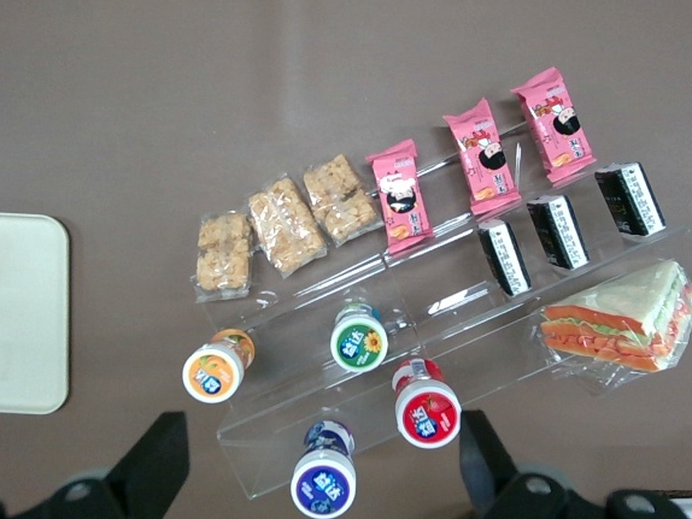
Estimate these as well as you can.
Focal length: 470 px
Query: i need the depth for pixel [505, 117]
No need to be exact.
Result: That's 59 cm.
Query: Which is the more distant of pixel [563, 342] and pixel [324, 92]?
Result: The farther one is pixel [324, 92].
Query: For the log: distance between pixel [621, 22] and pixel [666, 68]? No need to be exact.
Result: Just about 8 cm.
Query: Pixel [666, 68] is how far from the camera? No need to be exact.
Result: Looks like 57 cm.
